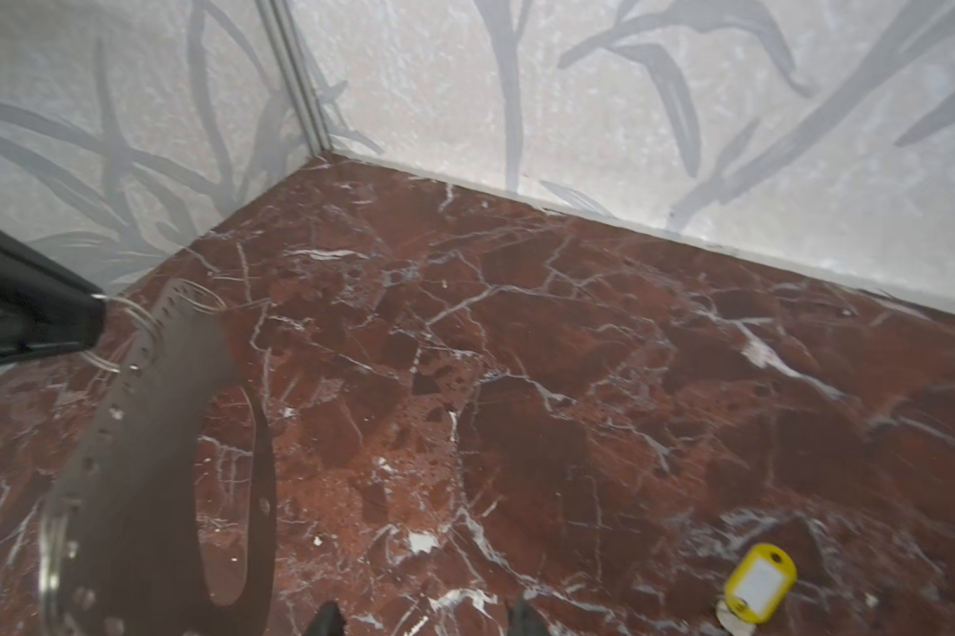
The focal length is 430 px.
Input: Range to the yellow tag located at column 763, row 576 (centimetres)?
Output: About 24.5 centimetres from the camera.
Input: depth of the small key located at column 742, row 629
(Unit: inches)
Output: 9.3 inches, roughly.
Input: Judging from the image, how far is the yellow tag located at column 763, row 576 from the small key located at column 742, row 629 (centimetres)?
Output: About 3.2 centimetres, straight-line.
